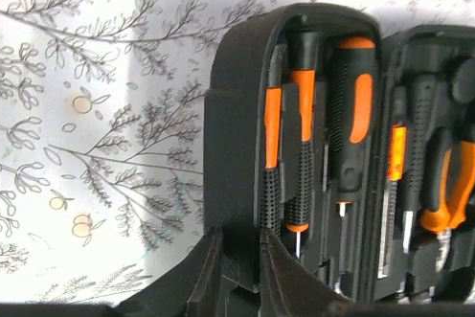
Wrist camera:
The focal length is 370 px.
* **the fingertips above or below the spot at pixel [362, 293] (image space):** above
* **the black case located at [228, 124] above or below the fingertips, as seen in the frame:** above
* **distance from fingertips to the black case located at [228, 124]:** 4 centimeters
